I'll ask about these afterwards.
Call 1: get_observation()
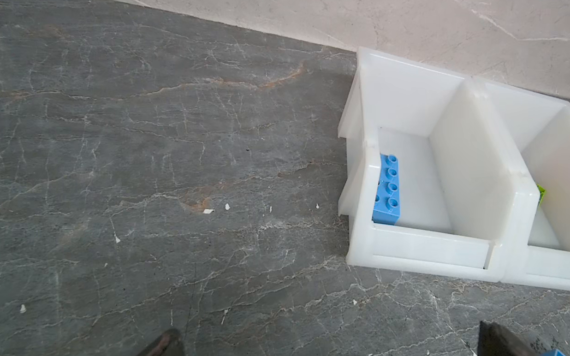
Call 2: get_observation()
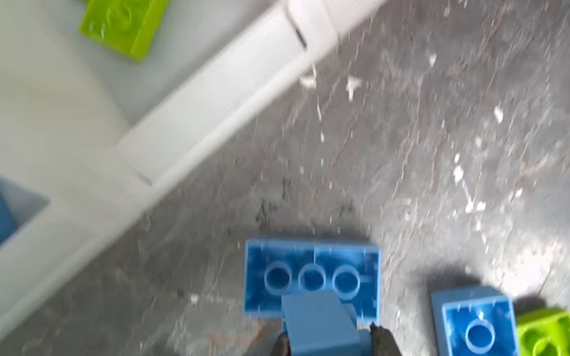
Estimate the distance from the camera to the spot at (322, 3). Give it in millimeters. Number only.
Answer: 128
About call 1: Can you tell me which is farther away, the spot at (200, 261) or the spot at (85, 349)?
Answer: spot at (200, 261)
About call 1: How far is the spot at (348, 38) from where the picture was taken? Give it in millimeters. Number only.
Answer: 456
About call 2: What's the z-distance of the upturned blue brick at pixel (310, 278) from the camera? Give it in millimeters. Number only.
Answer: 150
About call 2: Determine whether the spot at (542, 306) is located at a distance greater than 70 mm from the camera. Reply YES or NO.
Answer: YES
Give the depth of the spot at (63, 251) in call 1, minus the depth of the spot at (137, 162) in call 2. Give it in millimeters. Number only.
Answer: 79
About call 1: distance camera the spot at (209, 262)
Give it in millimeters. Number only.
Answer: 227
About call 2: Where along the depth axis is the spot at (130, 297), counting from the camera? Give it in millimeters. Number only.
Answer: 189
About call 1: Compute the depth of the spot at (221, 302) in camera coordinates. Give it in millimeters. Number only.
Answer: 212
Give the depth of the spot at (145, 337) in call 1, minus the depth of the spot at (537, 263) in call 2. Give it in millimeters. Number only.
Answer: 53
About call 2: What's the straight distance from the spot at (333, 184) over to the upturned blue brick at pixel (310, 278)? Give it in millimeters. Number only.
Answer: 48
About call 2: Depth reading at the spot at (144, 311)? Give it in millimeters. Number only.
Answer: 187
